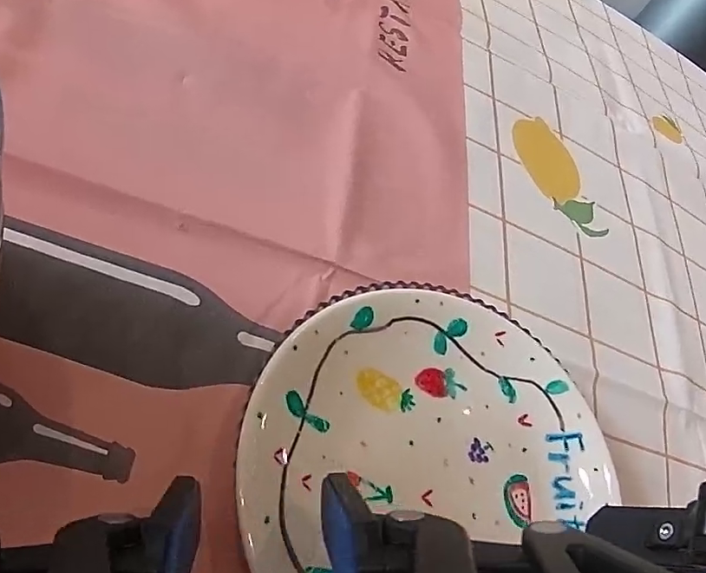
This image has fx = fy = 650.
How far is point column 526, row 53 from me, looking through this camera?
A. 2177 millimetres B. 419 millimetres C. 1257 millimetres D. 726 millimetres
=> B.
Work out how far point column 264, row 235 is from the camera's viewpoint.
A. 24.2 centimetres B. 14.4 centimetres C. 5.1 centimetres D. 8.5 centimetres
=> A.
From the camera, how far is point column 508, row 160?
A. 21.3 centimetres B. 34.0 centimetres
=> B.
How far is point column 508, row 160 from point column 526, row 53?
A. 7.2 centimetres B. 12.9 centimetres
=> B.
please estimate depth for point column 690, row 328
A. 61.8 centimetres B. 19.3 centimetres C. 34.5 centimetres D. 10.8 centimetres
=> C.
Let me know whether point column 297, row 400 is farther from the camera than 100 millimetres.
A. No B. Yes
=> B.
